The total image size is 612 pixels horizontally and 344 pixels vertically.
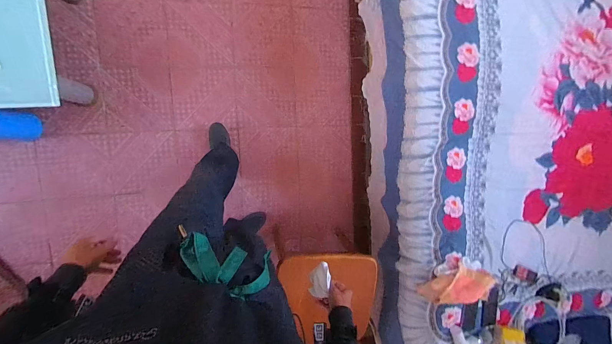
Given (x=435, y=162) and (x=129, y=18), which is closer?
(x=435, y=162)

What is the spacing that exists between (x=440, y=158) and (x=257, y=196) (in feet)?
2.881

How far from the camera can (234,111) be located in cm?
144.5

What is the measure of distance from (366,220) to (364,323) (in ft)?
1.865

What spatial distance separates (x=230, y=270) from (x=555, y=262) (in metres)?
1.473

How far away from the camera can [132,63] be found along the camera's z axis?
51.77 inches

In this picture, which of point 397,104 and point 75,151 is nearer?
point 397,104

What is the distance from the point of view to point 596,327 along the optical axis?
1.287 meters

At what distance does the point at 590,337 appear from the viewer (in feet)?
4.128

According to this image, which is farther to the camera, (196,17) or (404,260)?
(196,17)

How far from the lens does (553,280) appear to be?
4.122 ft

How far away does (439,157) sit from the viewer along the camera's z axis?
114.5 cm

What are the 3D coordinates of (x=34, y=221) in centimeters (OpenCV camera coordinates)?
(-121.3, 22.0, 127.1)

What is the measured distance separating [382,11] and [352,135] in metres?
0.610

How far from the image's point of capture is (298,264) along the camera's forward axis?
1184mm

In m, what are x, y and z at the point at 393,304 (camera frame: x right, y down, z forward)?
(0.385, 0.581, 1.250)

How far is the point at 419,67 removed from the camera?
111.6cm

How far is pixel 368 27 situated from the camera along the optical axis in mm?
1359

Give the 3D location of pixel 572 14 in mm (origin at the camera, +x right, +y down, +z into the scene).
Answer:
(1117, -659, 1193)

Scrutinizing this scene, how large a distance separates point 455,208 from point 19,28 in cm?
158.2

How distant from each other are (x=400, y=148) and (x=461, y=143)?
241 millimetres
